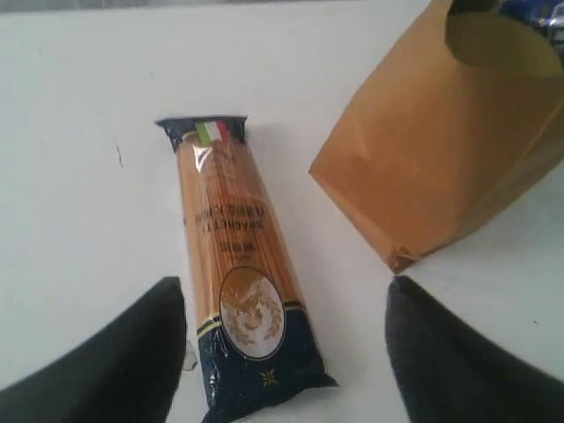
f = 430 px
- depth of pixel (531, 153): 24.3 centimetres.
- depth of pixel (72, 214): 39.1 centimetres.
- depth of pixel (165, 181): 43.1 centimetres.
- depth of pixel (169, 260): 38.0 centimetres.
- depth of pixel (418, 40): 24.2 centimetres.
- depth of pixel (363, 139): 31.8 centimetres.
